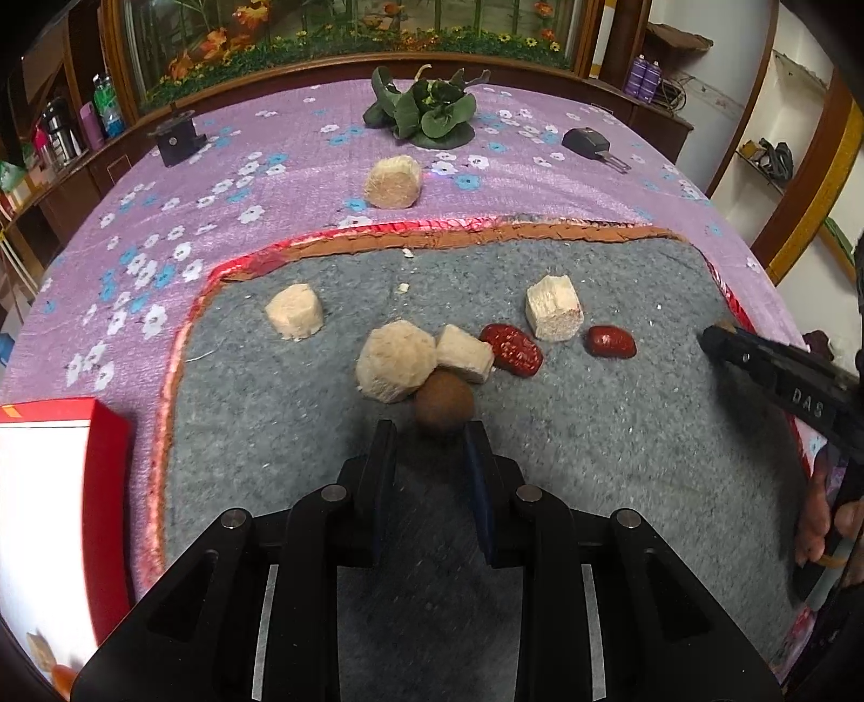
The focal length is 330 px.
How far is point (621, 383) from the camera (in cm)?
15.0
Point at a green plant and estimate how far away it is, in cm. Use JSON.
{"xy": [430, 115], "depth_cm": 27.3}
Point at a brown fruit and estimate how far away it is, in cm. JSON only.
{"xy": [445, 398], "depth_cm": 12.1}
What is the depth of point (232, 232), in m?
0.203
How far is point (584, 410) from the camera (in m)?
0.142
